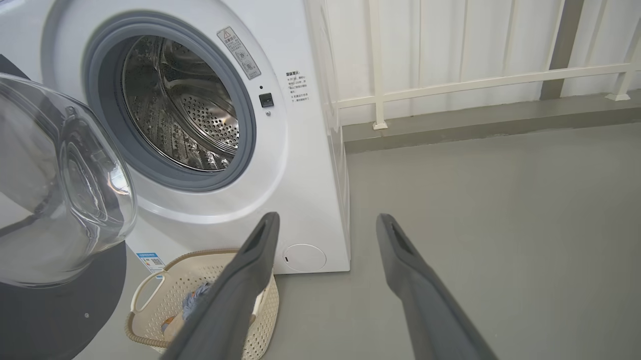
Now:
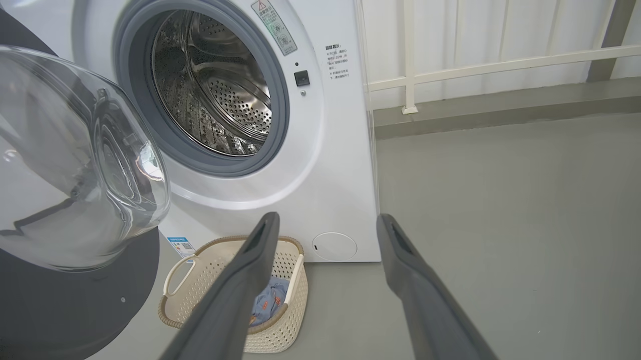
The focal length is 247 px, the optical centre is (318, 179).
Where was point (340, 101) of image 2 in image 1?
[302, 121]
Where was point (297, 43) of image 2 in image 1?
[261, 69]
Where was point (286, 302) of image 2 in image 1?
[254, 313]
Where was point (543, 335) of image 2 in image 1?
[495, 336]
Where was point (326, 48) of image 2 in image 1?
[287, 74]
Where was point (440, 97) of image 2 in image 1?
[409, 113]
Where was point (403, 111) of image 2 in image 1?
[374, 126]
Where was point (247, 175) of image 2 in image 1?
[217, 190]
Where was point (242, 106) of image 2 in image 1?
[215, 121]
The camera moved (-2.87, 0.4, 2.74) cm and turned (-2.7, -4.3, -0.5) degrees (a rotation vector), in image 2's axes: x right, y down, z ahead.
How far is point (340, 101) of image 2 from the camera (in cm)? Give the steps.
In image 1: (302, 121)
Lens distortion: small
Corrected for the turn = (302, 121) rotated by (2.7, 4.3, 0.5) degrees = (321, 109)
Disparity in x = 321 - 340 = -19 px
Pixels from centre = 321 - 318 = 3 px
Depth = (focal length * move right - pixels from centre * move ahead) / disparity = (247 * (-2.87) - 3 * 2.74) / (-19) = (-708.89 - 8.22) / (-19) = -717.11 / (-19) = 37.7 cm
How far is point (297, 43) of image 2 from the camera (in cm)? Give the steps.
In image 1: (261, 69)
Lens distortion: small
Corrected for the turn = (261, 69) rotated by (2.7, 4.3, 0.5) degrees = (280, 56)
Disparity in x = 280 - 297 = -17 px
Pixels from centre = 280 - 318 = -38 px
Depth = (focal length * move right - pixels from centre * move ahead) / disparity = (247 * (-2.87) - (-38) * 2.74) / (-17) = (-708.89 - (-104.12)) / (-17) = -604.77 / (-17) = 35.6 cm
